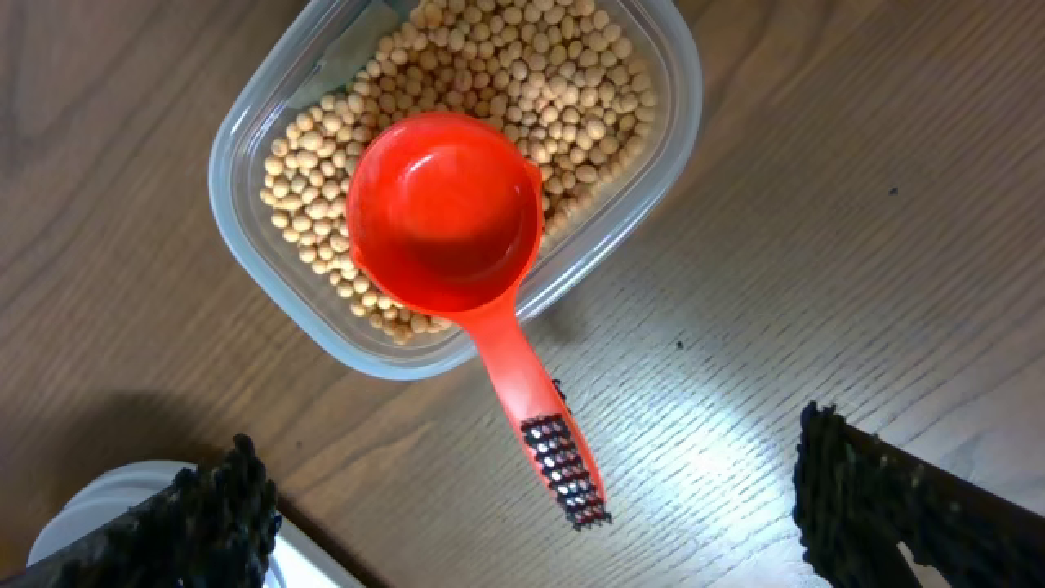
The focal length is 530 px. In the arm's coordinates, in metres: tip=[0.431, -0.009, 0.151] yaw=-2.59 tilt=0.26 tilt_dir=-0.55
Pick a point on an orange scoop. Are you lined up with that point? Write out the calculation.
Orange scoop: at (444, 193)
Where the gripper would land: (559, 300)
Gap right in the picture ≈ -0.038 m
Gap up in the picture ≈ 0.049 m
Picture right, in the arm's axes = (cos(yaw), sin(yaw)) = (cos(-2.59), sin(-2.59)) = (-0.852, -0.524)
Picture up, in the arm's axes = (-sin(yaw), cos(yaw)) = (0.524, -0.852)
Move = gap right * picture right + gap up * picture up = -0.038 * (-0.852, -0.524) + 0.049 * (0.524, -0.852) = (0.058, -0.022) m
New position = tip + move = (0.431, -0.009) + (0.058, -0.022) = (0.489, -0.031) m
Length of the move = sqrt(0.058^2 + (-0.022)^2) = 0.062 m
Lined up (within 0.02 m)? 0.062 >= 0.02, so no
